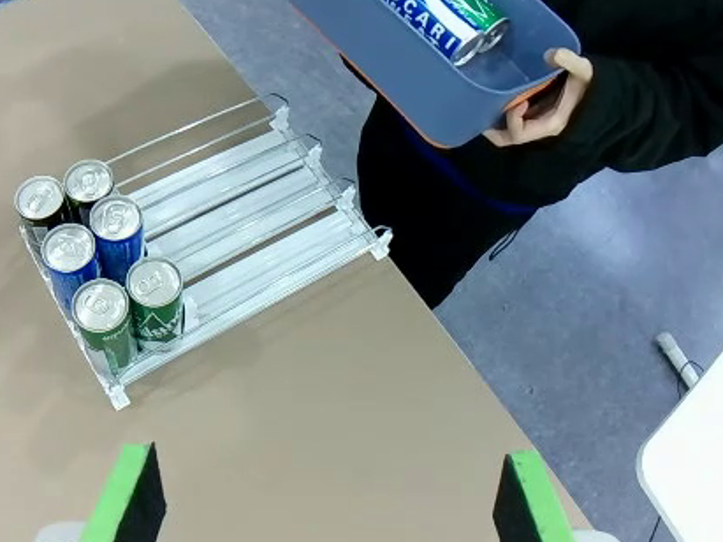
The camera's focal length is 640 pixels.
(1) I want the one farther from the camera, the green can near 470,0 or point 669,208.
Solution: The farther one is point 669,208.
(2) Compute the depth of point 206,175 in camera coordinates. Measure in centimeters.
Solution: I'd estimate 78.0 centimeters.
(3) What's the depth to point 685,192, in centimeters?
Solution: Maybe 239.1 centimeters.
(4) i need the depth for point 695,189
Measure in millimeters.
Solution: 2426 millimeters or so.
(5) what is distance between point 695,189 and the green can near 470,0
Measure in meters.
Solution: 2.211 meters or so.
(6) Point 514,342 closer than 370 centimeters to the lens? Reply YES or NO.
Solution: YES.
